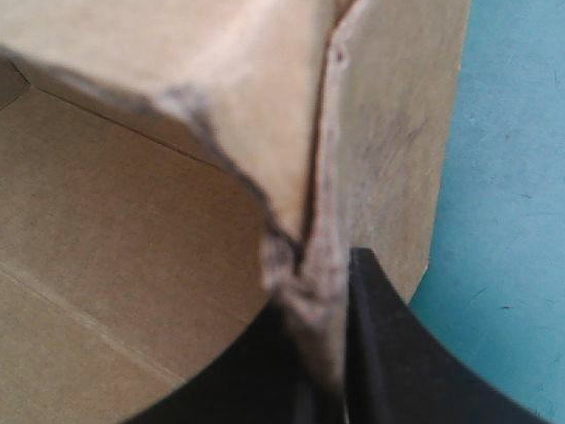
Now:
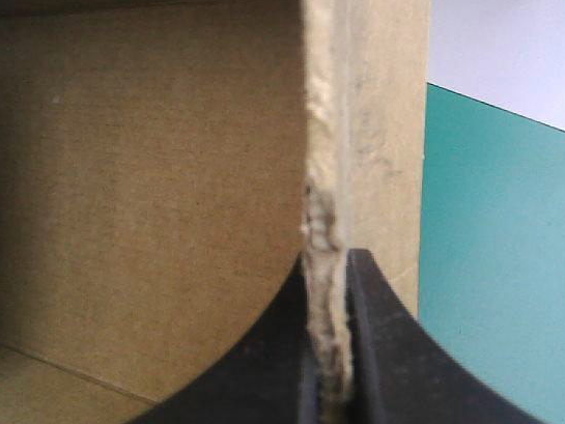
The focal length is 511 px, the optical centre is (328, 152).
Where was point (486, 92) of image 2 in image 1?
out of view
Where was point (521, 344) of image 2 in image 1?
out of view
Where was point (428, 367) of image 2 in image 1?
on the gripper
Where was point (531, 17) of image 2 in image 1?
out of view
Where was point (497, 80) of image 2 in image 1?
out of view
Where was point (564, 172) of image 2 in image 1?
out of view
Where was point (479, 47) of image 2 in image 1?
out of view
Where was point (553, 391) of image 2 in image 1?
out of view
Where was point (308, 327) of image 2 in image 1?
on the gripper
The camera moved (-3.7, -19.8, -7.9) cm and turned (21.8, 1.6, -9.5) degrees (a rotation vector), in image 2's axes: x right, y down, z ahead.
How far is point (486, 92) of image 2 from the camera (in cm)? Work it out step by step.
Match in image 1: out of view, so can't triangulate
Depth by eye ≈ 168.4 cm
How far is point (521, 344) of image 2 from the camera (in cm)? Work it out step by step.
Match in image 1: out of view, so can't triangulate
Depth by eye ≈ 43.5 cm
